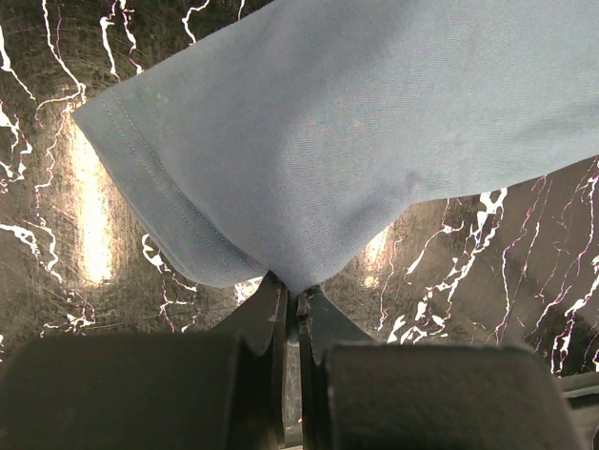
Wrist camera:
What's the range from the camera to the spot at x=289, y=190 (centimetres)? approx. 16.1 centimetres
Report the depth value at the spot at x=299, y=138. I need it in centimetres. approx. 16.2 centimetres
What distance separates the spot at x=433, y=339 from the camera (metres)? approx. 0.273 metres
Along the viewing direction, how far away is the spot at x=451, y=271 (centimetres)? approx. 25.7 centimetres
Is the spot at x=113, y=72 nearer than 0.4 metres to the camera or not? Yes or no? yes
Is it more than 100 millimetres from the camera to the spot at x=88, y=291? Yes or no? yes
